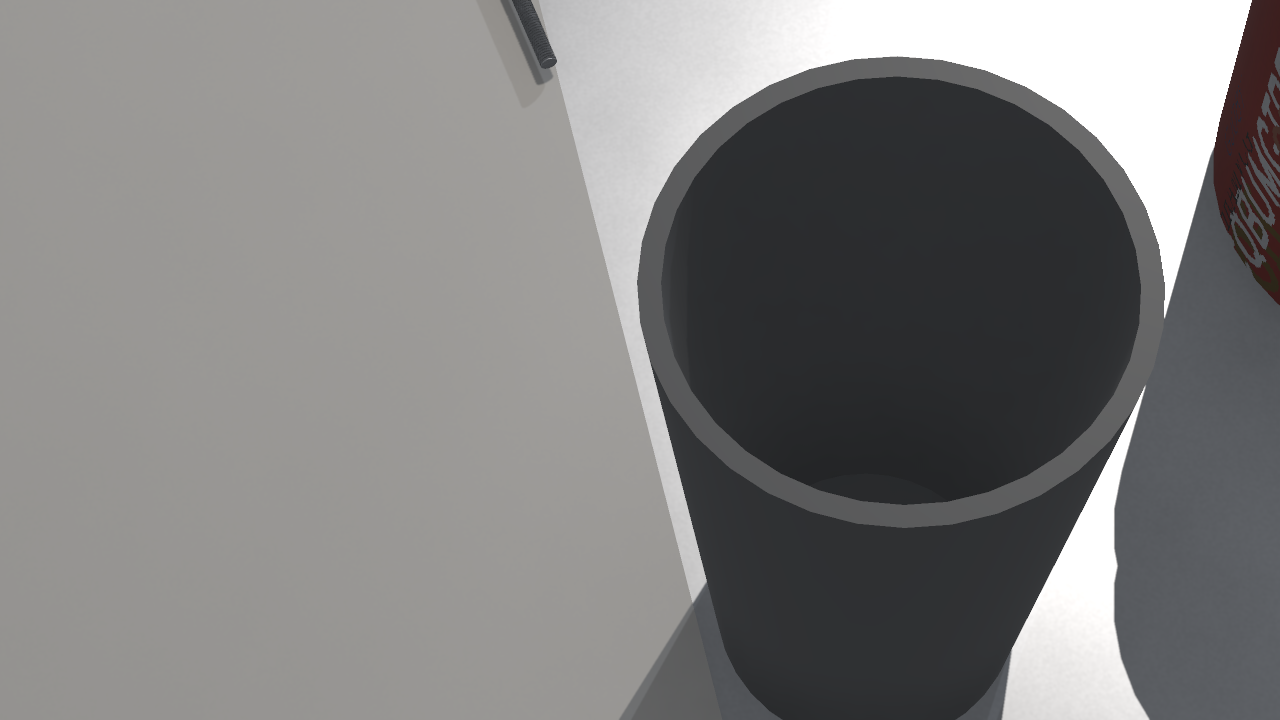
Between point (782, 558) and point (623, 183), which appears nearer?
point (782, 558)

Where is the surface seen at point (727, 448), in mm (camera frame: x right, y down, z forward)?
(11, 11, 414)

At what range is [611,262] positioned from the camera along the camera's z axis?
54.8cm

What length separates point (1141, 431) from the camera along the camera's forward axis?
0.533 meters

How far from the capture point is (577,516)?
528 mm

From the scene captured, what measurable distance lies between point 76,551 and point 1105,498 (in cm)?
16.0

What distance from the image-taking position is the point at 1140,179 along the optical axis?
1.811 ft

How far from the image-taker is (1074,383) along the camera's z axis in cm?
46.1

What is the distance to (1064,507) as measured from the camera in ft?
1.400

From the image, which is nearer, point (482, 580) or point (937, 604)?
point (937, 604)

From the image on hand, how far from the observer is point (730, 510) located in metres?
0.430

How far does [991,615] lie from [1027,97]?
0.236 feet

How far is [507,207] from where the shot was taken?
0.552m

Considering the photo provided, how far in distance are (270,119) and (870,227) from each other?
0.133m

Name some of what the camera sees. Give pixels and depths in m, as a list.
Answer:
- cup (892,369): 0.499 m

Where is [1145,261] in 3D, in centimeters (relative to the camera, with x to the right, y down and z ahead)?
(6.3, -1.2, 42.4)

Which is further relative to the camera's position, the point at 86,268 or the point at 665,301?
the point at 86,268

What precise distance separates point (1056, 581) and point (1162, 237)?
63 millimetres
